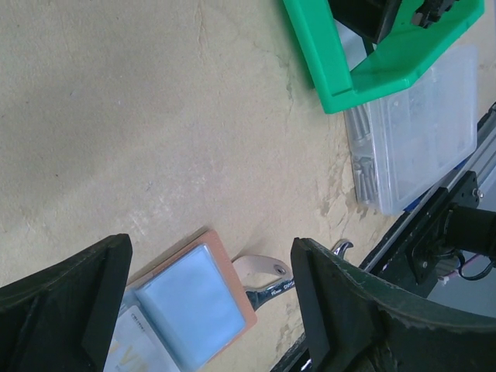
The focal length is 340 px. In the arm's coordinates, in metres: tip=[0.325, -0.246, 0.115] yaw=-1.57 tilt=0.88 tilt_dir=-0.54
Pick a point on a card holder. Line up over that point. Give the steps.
Card holder: pixel (233, 273)
Where the gripper would land: (137, 207)
Offset right in the image ~ 0.079 m
Offset up in the image ~ -0.062 m
Image right, in the arm's axes = (cos(yaw), sin(yaw)) = (cos(-1.57), sin(-1.57)) = (0.001, -1.000)
Image up, in the arm's axes = (-sin(yaw), cos(yaw)) = (1.000, 0.001)
Move = offset right * image right + offset up * image up = 0.079 * (0.001, -1.000) + (-0.062) * (1.000, 0.001) = (-0.062, -0.079) m
Goal = tip + move = (0.325, -0.246) + (-0.062, -0.079) = (0.263, -0.325) m
Distance to move = sqrt((-0.062)**2 + (-0.079)**2) = 0.100 m
Lined up before the move (within 0.02 m)? 0.100 >= 0.02, so no
